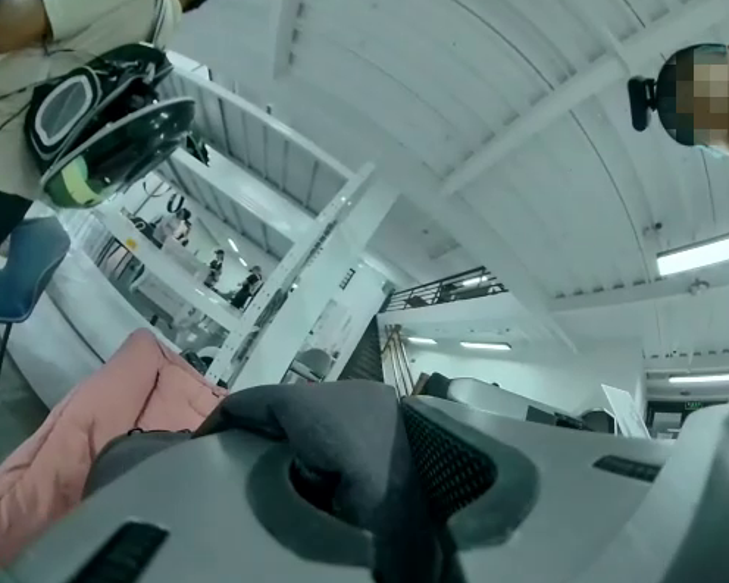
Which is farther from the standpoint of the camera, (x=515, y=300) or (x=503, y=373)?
(x=503, y=373)

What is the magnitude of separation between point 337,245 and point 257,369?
0.936 metres

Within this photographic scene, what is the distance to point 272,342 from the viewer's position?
1.247 meters

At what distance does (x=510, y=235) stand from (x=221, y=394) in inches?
102.53

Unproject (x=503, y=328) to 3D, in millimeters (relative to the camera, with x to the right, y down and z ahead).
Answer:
(2649, 721, 3756)

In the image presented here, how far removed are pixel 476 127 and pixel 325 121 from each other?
131.6 centimetres

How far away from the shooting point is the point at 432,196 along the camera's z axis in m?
1.988

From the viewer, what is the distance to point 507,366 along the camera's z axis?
3518 mm

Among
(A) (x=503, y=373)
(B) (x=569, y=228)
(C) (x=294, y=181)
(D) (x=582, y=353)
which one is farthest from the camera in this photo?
(A) (x=503, y=373)

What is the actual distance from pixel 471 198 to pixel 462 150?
51.6cm

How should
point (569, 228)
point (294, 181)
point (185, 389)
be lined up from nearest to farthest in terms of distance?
1. point (185, 389)
2. point (294, 181)
3. point (569, 228)

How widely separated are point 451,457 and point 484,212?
7.793 ft

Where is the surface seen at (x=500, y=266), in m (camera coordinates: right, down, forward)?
(1.491, -0.275, 2.171)

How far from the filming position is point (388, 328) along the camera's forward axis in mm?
5233

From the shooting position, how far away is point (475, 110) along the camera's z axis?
3.910 feet

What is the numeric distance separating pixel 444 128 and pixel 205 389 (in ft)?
6.990

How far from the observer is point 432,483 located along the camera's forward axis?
73mm

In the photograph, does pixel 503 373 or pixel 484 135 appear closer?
pixel 484 135

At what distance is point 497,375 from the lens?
3.613m

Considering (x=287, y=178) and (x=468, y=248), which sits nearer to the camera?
(x=287, y=178)

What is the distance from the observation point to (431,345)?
5.556 meters

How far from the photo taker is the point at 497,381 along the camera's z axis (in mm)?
3548

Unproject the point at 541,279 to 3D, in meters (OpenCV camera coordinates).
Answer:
(2.195, -0.141, 2.274)
